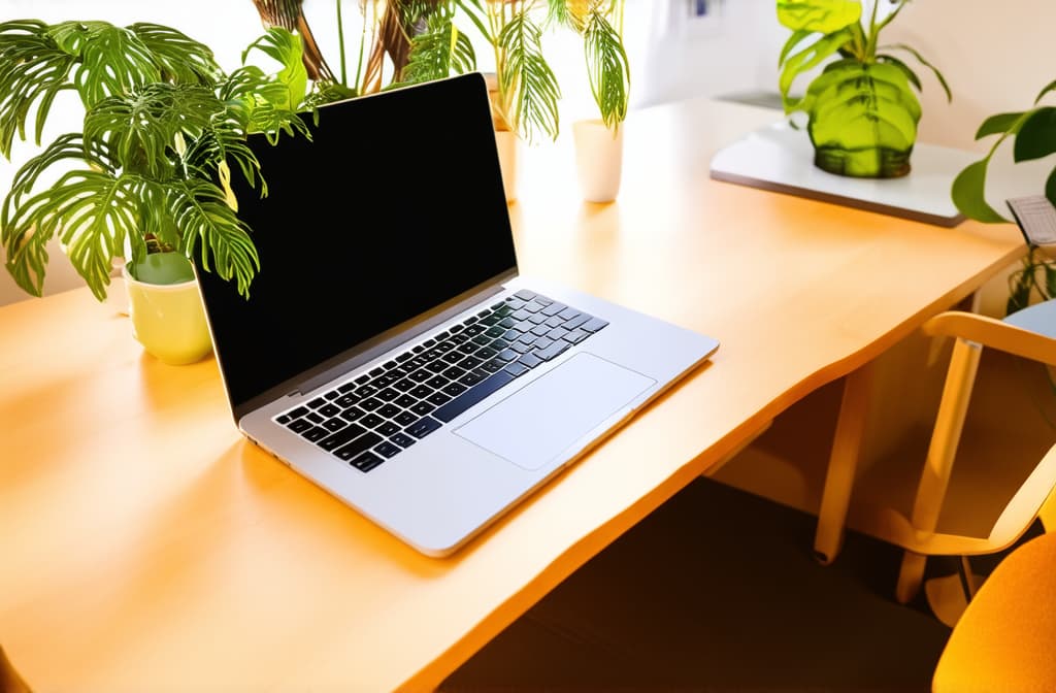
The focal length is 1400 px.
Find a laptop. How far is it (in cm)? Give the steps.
Position in the image: (420, 322)
Edge pixels: (259, 136), (546, 479)
Size in the image = √((546 - 259)² + (479 - 136)²) = 447 px
Real size ≈ 33.4 cm
Depth = focal length · real size / size in the image = 1400 · 33.4 / 447 = 104.6 cm
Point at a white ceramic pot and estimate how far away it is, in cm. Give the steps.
Position in the image: (168, 320)
Edge pixels: (123, 268), (202, 358)
Size in the image = √((202 - 123)² + (358 - 268)²) = 120 px
Real size ≈ 9.2 cm
Depth = focal length · real size / size in the image = 1400 · 9.2 / 120 = 107.3 cm
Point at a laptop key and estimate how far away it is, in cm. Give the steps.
Position in the image: (473, 395)
Edge pixels: (411, 433), (523, 366)
Size in the image = √((523 - 411)² + (433 - 366)²) = 131 px
Real size ≈ 9.5 cm
Depth = focal length · real size / size in the image = 1400 · 9.5 / 131 = 101.5 cm
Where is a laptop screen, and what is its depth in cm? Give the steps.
Position in the image: (362, 228)
Edge pixels: (220, 364), (489, 107)
Size in the image = √((489 - 220)² + (364 - 107)²) = 372 px
Real size ≈ 28.5 cm
Depth = focal length · real size / size in the image = 1400 · 28.5 / 372 = 107.3 cm
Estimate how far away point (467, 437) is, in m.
0.987
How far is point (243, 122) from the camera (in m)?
0.948
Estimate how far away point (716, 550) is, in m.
1.612
